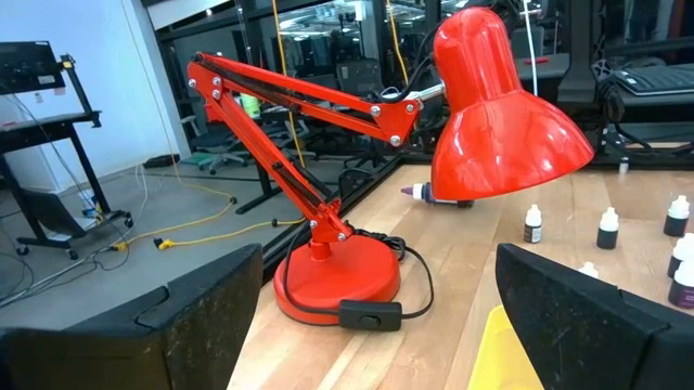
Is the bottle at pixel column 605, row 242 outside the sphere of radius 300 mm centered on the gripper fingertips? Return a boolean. True
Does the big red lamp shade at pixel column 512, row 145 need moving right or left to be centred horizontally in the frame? left
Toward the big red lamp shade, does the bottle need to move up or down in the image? up
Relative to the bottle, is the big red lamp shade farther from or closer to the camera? closer
